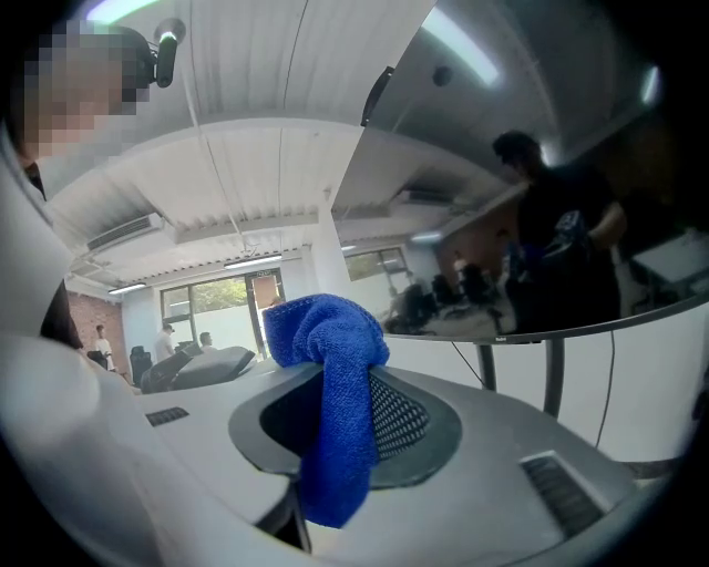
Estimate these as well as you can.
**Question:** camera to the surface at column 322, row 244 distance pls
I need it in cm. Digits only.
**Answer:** 255.2

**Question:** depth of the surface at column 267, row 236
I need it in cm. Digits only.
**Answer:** 263.5

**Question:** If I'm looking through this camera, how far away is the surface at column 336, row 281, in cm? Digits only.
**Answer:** 241.0

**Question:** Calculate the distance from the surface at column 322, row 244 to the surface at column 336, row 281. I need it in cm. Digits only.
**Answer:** 64.7

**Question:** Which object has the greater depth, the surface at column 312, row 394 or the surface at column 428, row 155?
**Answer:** surface at column 428, row 155

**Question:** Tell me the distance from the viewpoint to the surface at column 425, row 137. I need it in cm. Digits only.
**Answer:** 26.8

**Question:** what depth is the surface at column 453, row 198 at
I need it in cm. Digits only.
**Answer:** 27.0

